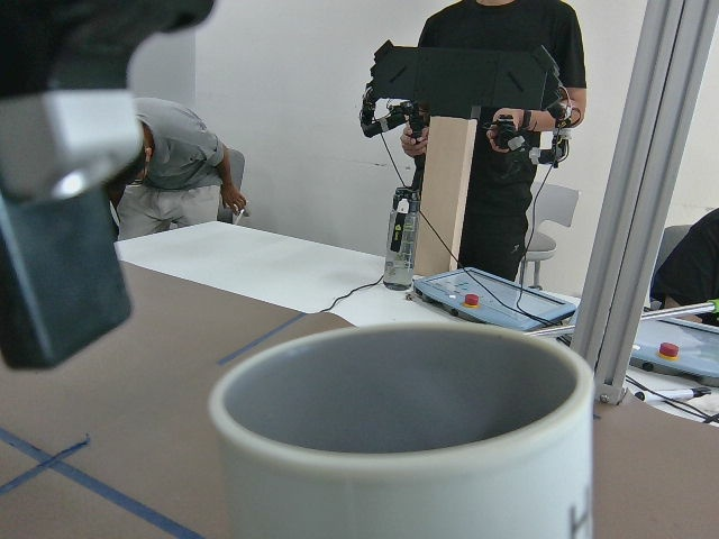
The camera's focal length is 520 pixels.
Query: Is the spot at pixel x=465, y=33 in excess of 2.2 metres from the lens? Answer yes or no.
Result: No.
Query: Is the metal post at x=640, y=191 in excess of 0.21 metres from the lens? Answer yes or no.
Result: Yes.
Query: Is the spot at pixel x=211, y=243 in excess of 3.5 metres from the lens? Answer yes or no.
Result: No.
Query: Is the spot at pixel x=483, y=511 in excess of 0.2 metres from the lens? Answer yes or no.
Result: No.
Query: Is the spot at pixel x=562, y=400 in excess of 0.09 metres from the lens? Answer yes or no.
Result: Yes.
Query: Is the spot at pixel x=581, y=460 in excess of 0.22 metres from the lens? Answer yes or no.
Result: No.
